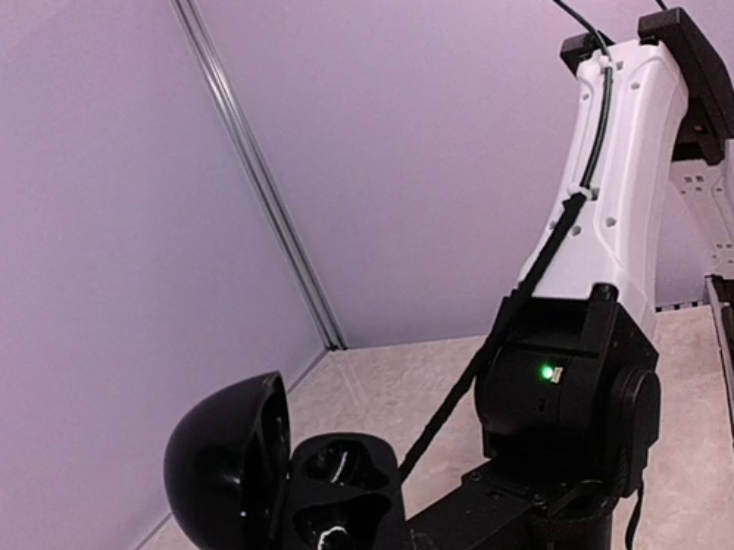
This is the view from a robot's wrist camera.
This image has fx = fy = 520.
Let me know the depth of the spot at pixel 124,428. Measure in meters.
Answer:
I'd say 0.676 meters.
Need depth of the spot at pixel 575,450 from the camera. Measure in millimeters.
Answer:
Close to 203 millimeters.
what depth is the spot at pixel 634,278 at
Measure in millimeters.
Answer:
Somewhere near 218 millimeters.
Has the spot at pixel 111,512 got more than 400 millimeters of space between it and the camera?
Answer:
Yes
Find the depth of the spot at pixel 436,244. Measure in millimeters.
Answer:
908 millimeters or so.
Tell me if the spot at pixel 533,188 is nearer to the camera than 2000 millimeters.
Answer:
Yes
